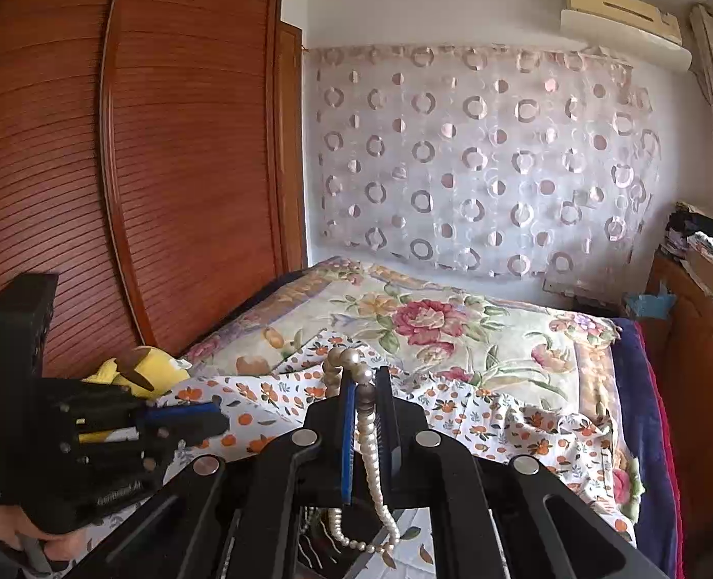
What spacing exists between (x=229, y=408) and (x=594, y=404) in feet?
3.00

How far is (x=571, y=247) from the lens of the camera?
5.263 feet

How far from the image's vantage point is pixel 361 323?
43.61 inches

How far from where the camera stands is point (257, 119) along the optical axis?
1076 millimetres

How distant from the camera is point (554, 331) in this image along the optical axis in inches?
39.14

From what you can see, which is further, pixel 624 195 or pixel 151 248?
pixel 624 195

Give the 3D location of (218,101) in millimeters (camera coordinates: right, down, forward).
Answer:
(-484, -656, 880)

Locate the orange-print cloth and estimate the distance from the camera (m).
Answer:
(521, 430), 0.611 m

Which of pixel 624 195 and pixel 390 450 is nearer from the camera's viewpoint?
pixel 390 450

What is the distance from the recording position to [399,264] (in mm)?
2211

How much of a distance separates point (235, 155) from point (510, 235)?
1.60 meters

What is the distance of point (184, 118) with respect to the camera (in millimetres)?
788

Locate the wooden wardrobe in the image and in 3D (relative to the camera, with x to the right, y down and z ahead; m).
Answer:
[111,183], at (-0.664, -0.289, 0.625)

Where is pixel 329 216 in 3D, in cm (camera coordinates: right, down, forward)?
(-20.1, -54.6, 230.5)

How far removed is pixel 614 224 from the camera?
54.84 inches

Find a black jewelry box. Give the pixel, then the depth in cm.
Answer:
(339,563), 19.9 cm

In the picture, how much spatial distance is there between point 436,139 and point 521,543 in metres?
2.03

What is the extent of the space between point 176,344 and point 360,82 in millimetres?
1892

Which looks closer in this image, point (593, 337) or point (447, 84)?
point (593, 337)

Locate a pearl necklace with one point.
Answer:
(375,471)

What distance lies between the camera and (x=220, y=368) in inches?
31.07
